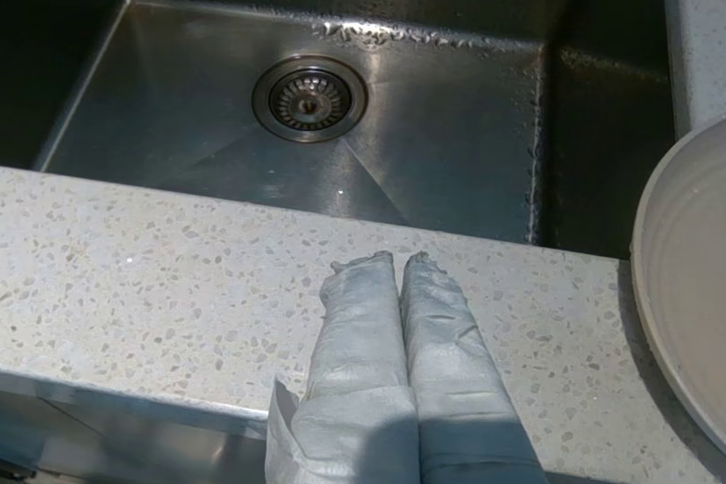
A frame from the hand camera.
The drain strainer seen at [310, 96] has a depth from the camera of 60.2cm.
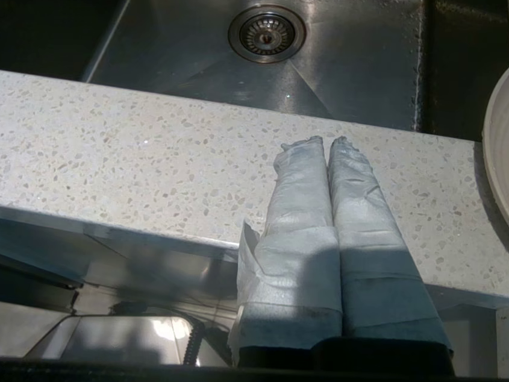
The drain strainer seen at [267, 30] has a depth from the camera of 60.3cm.
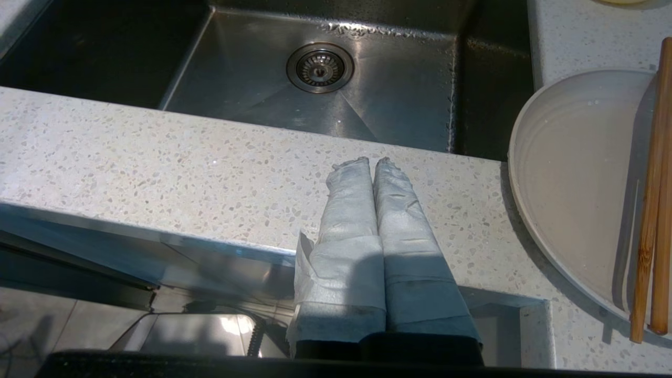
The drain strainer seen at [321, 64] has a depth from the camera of 60.4cm.
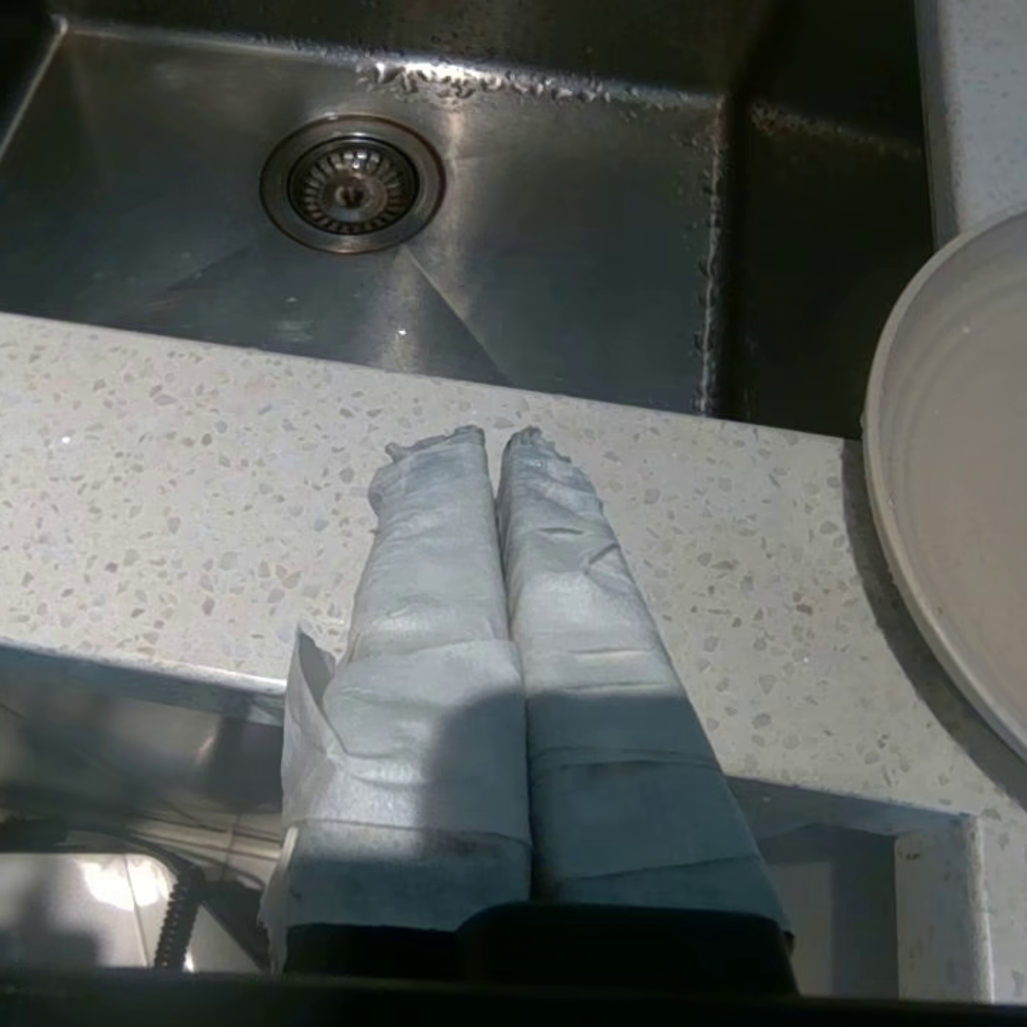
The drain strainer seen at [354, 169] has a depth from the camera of 60.6cm.
